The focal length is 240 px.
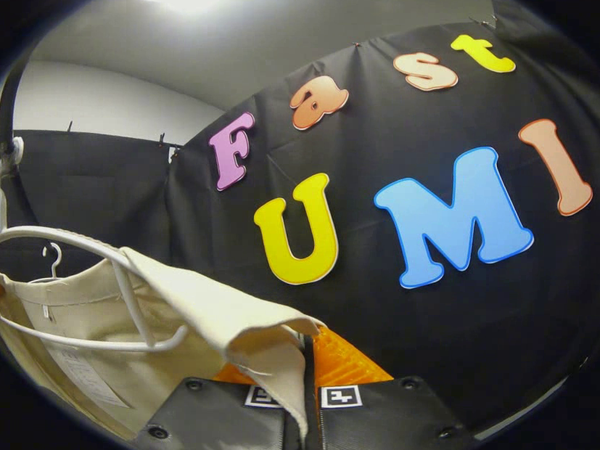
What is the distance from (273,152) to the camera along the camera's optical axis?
0.747 m

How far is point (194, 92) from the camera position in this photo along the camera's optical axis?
1904 millimetres

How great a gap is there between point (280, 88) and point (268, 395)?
1.045m

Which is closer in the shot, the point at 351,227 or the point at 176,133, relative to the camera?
the point at 351,227

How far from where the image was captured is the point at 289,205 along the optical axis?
0.659 metres

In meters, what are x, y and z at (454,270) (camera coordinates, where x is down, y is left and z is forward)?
(0.111, -0.327, 0.406)

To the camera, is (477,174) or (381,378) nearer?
(381,378)

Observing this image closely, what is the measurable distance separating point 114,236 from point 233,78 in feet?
6.612

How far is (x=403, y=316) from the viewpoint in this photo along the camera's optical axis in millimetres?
436

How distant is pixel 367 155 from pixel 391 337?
507 mm

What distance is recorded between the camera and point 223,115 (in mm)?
982

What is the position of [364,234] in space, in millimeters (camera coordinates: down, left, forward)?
(26, -150, 526)

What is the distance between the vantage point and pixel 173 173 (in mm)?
1087

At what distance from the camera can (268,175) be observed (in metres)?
0.734

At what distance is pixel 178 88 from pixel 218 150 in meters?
1.766

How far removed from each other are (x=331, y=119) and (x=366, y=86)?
0.607ft

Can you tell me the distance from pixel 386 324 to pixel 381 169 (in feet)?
1.366

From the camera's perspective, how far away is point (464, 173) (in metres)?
0.426

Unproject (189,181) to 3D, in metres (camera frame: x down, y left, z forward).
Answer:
(-0.228, 0.518, 0.989)

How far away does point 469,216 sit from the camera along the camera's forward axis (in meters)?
0.410

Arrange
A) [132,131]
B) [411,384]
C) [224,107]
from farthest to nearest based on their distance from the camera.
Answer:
[224,107], [132,131], [411,384]

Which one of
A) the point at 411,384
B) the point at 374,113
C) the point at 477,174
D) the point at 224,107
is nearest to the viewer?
the point at 411,384

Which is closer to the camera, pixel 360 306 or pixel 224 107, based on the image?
pixel 360 306
